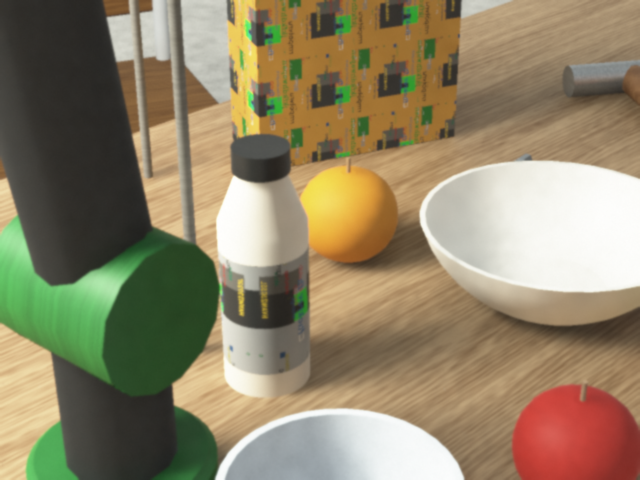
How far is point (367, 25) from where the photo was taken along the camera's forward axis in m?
0.856

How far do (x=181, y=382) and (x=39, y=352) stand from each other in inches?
3.49

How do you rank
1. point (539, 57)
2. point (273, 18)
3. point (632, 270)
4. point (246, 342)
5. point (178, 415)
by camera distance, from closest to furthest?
point (178, 415) → point (246, 342) → point (632, 270) → point (273, 18) → point (539, 57)

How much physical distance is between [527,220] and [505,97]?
253mm

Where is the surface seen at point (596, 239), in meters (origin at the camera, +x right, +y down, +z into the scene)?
(0.177, 0.000, 0.760)

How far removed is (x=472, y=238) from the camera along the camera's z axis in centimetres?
75.6

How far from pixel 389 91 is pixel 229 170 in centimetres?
13.3

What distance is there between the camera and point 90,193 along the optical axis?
44.8 centimetres

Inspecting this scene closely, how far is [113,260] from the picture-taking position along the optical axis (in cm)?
46.7

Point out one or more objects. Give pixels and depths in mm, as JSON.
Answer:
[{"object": "bowl", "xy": [540, 239], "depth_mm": 769}]

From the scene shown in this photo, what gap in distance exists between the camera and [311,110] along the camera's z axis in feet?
2.855

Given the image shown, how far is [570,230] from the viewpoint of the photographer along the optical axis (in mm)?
769

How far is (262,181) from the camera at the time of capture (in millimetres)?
584

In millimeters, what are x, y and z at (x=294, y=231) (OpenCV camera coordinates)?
(-13, -4, 597)

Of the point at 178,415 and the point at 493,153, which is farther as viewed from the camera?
the point at 493,153

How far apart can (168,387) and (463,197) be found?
30.1 cm

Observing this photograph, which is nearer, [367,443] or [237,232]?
[367,443]

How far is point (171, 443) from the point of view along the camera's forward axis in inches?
21.06
